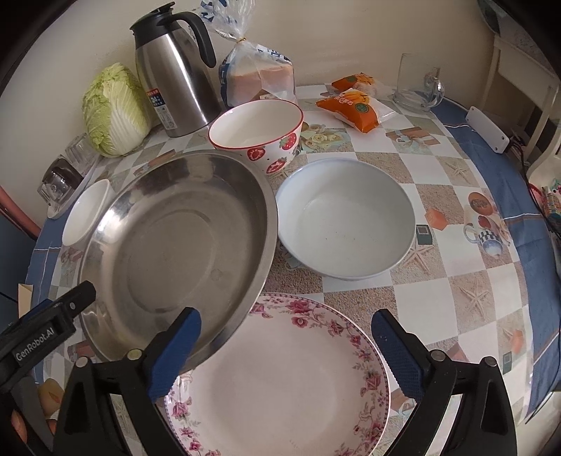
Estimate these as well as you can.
How far does the metal pan at column 175, row 253 sit from the pale bowl at column 345, row 218? Roughly is fine. -> I get 166 millimetres.
The pale bowl at column 345, row 218 is how far from the camera? Roughly is fine. -> Looks like 196 millimetres.
I want to know how far the flowered plate at column 298, row 379 is from the camera. Roughly is fine. -> That's 152 millimetres.
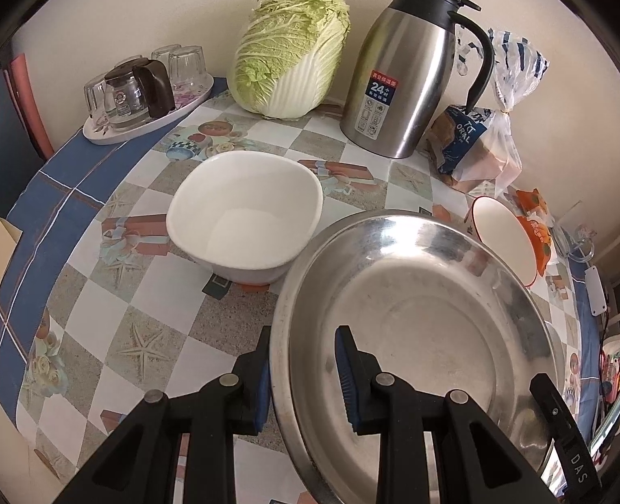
How far does the steel thermos jug at column 406, row 75 sit from the large steel plate at column 423, row 315? Roughly is fine. -> I get 267 millimetres.
The cabbage at column 292, row 55 is how far from the camera? Roughly is fine. -> Looks like 223 millimetres.
I want to know how far the large steel plate at column 423, row 315 is from the camera. Roughly is fine. -> That's 162 millimetres.
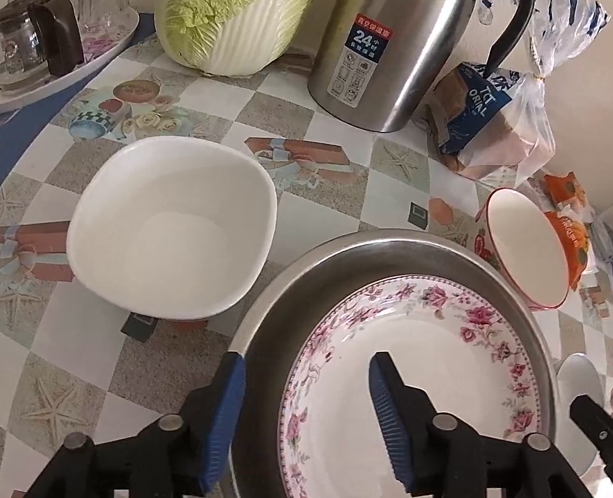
How far does the floral plate at column 466, row 381 sit from the table at column 54, row 391? Roughly is fine. -> I get 271 millimetres.
The floral plate at column 466, row 381 is how far from the camera? Roughly is fine. -> Looks like 190 millimetres.
I want to know how far the table at column 54, row 391 is from the camera. Roughly is fine. -> That's 147 millimetres.
